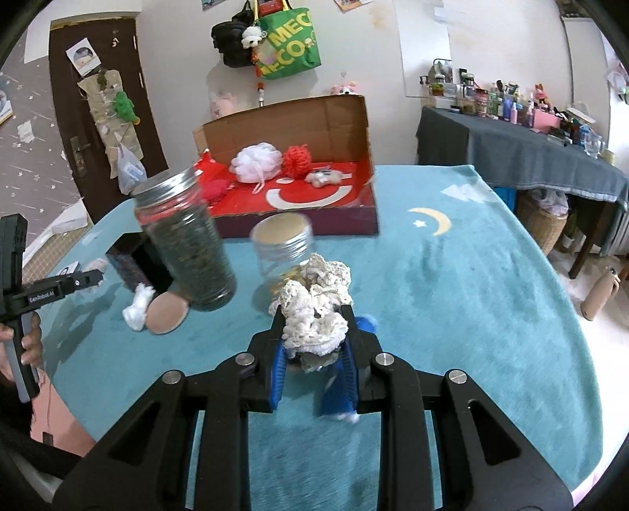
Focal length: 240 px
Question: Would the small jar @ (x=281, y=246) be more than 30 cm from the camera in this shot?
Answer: no

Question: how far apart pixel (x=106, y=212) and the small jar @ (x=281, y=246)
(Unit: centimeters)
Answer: That's roughly 158.6 cm.

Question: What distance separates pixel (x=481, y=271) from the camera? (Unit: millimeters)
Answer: Roughly 196 mm from the viewpoint.

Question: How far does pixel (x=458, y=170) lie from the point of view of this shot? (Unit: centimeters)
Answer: About 38.5 cm from the camera.

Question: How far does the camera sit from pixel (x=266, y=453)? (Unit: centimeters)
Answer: It's 10.9 cm away.

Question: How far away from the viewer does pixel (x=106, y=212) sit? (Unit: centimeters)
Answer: Estimated at 108.6 cm.

